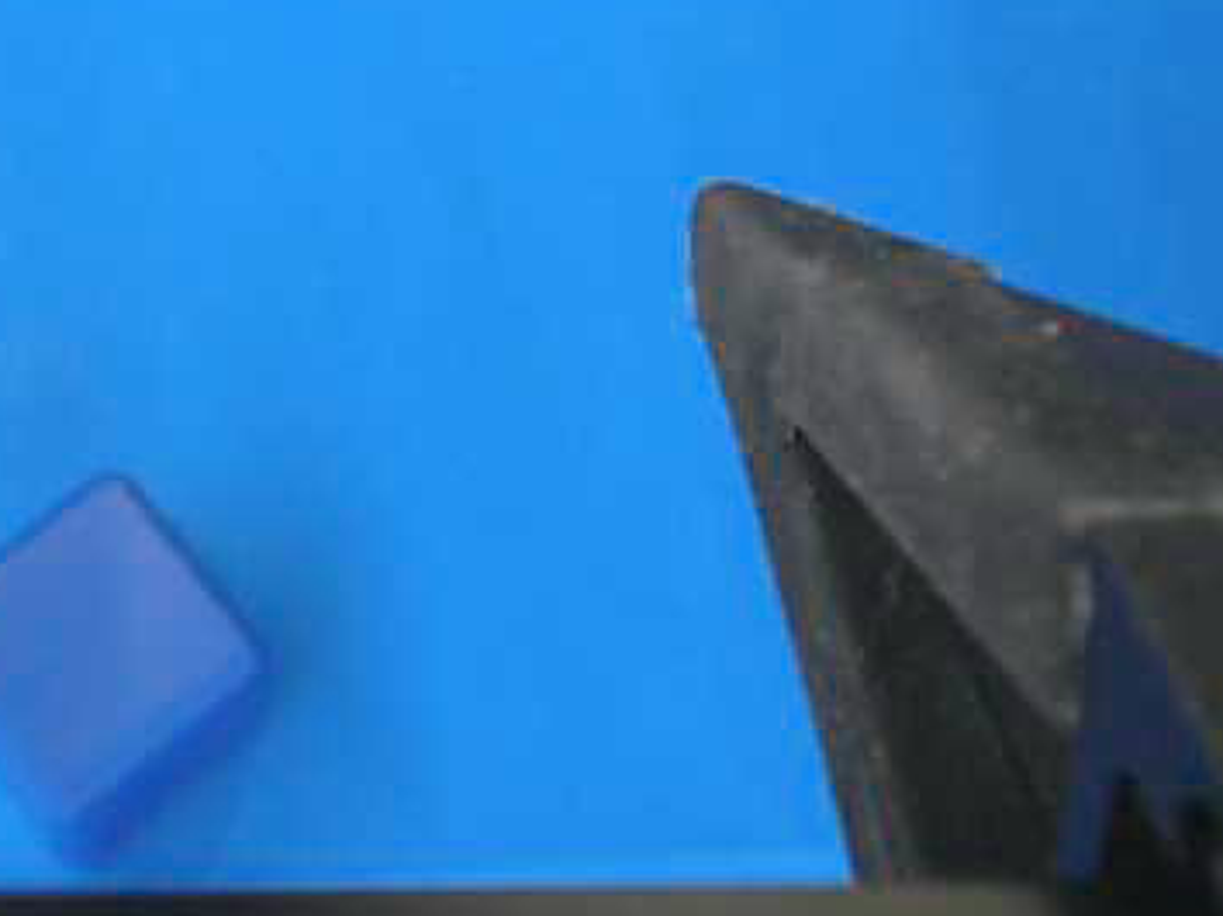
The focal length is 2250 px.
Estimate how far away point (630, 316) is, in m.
0.396
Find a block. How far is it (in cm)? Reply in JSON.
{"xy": [84, 658], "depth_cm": 32.7}
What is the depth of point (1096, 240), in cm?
40.8
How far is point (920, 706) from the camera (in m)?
0.122
